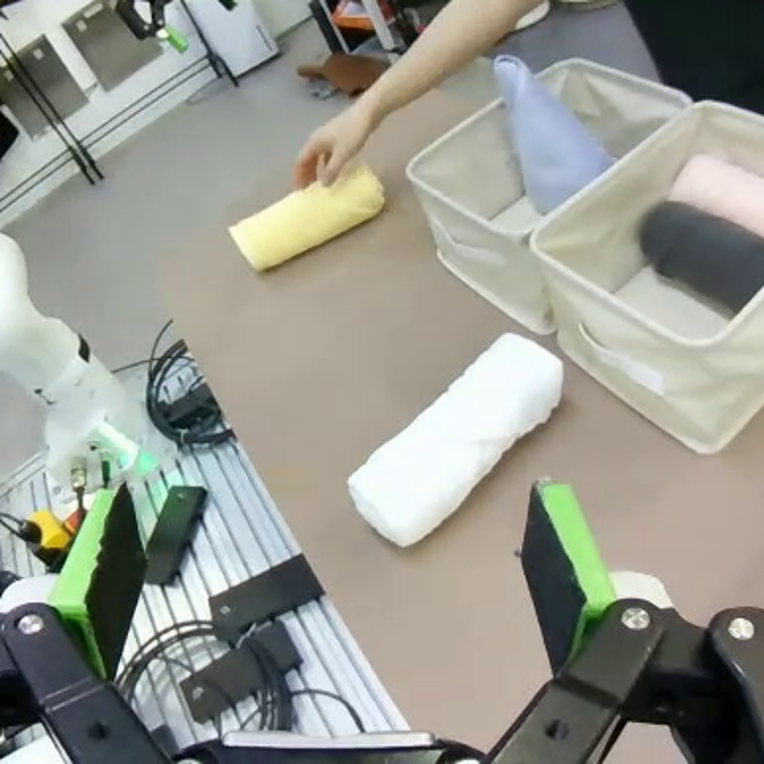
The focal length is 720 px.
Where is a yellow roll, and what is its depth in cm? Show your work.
Pixel: (314, 213)
Endpoints: (241, 251), (379, 183)
Size in the image = √((379 - 241)² + (251 - 183)²) = 154 px
Physical size ≈ 21.2 cm
Distance from the camera = focal length × physical size / size in the image = 720 × 21.2 / 154 = 99.1 cm
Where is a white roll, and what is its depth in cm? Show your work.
Pixel: (424, 469)
Endpoints: (371, 525), (545, 351)
Size in the image = √((545 - 371)² + (525 - 351)²) = 246 px
Physical size ≈ 21.9 cm
Distance from the camera = focal length × physical size / size in the image = 720 × 21.9 / 246 = 64.1 cm
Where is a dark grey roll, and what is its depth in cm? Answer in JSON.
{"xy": [700, 251], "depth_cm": 63.1}
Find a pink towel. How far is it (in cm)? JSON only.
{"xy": [717, 188], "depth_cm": 65.7}
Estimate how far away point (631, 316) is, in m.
0.53
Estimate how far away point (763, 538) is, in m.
0.48
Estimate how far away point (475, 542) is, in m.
0.60
